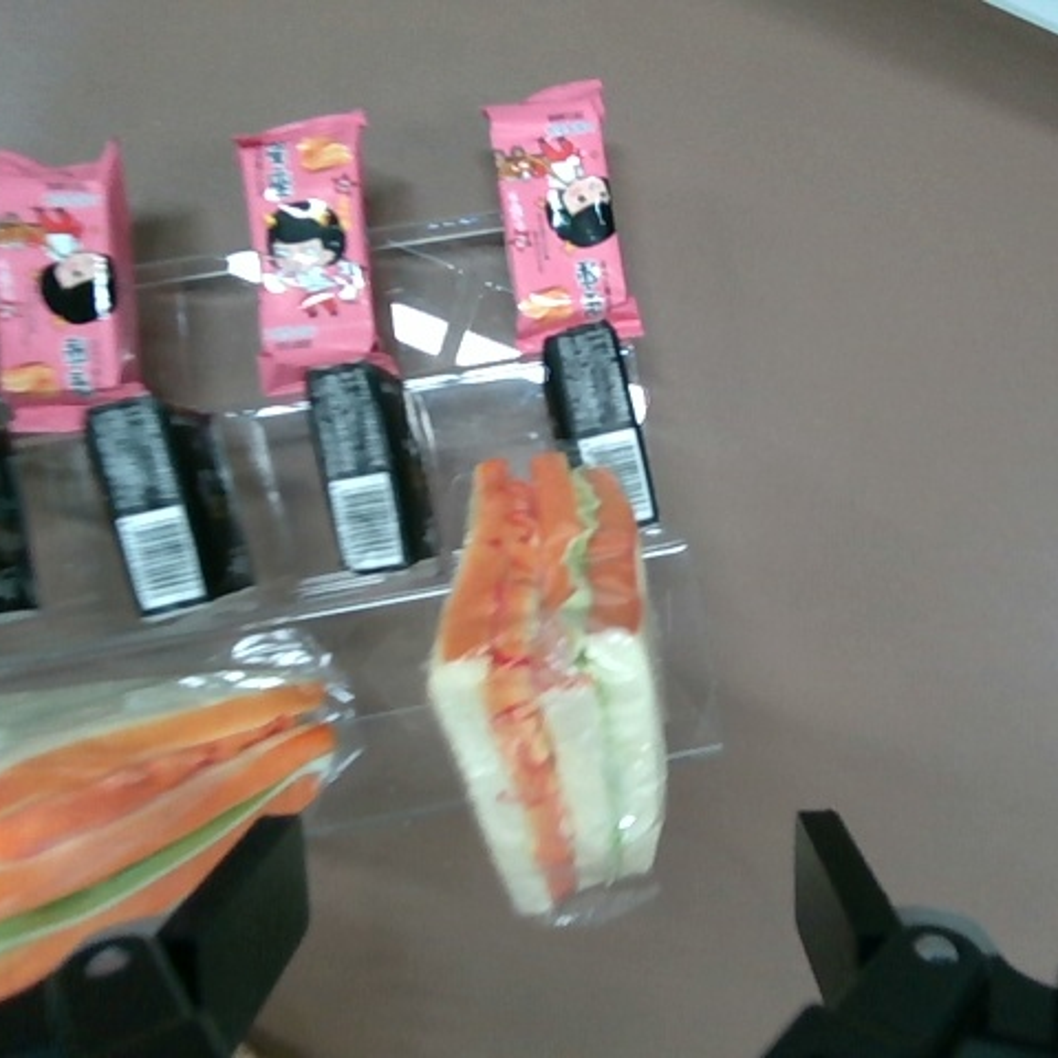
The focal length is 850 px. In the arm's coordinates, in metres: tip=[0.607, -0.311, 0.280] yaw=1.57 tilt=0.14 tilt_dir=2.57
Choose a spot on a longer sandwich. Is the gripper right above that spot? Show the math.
Longer sandwich: at (545, 699)
Where the gripper would land: (557, 749)
Gap right in the picture ≈ -0.003 m
Gap up in the picture ≈ 0.015 m
Picture right, in the arm's axes = (cos(yaw), sin(yaw)) = (cos(1.57), sin(1.57)) = (0.001, 1.000)
Picture up, in the arm's axes = (-sin(yaw), cos(yaw)) = (-1.000, 0.001)
Move = gap right × picture right + gap up × picture up = -0.003 × (0.001, 1.000) + 0.015 × (-1.000, 0.001) = (-0.015, -0.003) m
Goal = tip + move = (0.607, -0.311) + (-0.015, -0.003) = (0.592, -0.314) m
Distance to move = √((-0.015)² + (-0.003)²) = 0.015 m
Lined up (within 0.02 m)? 0.015 < 0.02, so yes
